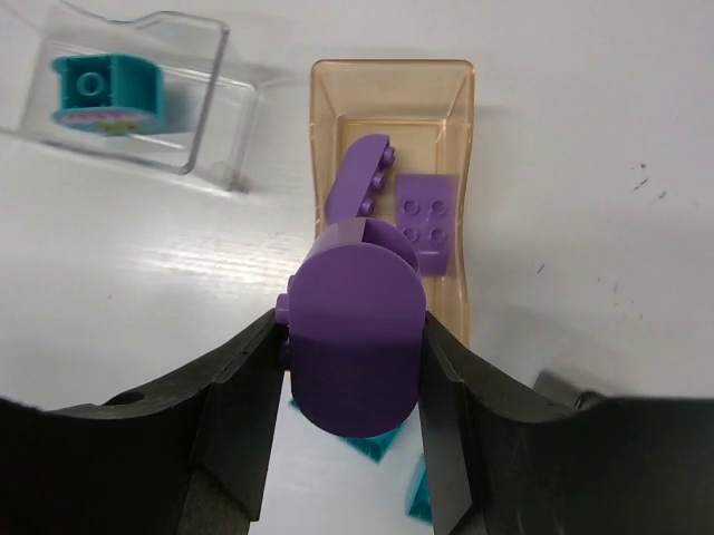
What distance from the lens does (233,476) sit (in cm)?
8.8

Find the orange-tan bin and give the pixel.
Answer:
(460, 134)

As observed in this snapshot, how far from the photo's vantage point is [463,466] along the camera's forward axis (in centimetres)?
7.0

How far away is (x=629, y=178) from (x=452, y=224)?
0.394 ft

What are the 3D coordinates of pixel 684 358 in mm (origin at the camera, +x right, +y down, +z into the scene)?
(194, 58, 264)

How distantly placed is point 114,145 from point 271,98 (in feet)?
0.356

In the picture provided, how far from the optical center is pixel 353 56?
0.279 metres

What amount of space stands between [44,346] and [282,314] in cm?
24.7

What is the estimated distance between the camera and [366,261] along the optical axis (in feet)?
0.388

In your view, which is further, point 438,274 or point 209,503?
point 438,274

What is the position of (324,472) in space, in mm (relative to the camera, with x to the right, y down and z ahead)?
(-27, 130, 273)

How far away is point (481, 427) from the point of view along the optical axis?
6.4 centimetres

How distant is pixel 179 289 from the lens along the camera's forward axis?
0.280 meters

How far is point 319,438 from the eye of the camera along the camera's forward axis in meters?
0.274

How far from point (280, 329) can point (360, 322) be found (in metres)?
0.026

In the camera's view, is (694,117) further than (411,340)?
Yes

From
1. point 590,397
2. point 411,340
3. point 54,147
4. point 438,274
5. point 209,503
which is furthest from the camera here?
point 54,147

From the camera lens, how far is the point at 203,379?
0.086 meters
